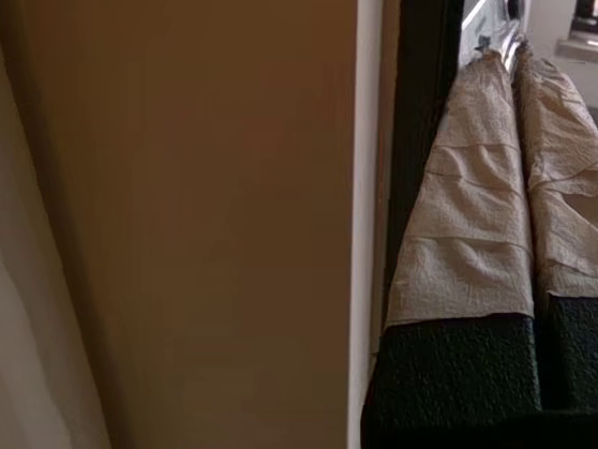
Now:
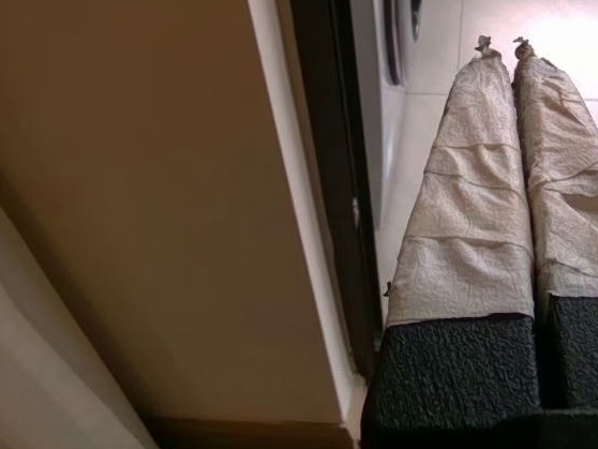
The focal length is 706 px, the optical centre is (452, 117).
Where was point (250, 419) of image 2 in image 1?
out of view
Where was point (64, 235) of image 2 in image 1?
[136, 416]
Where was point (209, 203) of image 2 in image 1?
[272, 421]
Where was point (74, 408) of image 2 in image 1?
out of view
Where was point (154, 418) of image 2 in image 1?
out of view
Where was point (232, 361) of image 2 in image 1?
out of view
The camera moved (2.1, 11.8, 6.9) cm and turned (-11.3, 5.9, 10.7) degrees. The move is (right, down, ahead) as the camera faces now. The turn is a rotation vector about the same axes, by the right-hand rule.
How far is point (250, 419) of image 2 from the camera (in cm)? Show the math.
Same point in image 1: out of view, so can't triangulate
Depth ≈ 96.1 cm
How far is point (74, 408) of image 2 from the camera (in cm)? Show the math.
Same point in image 1: out of view, so can't triangulate
Depth ≈ 68.8 cm
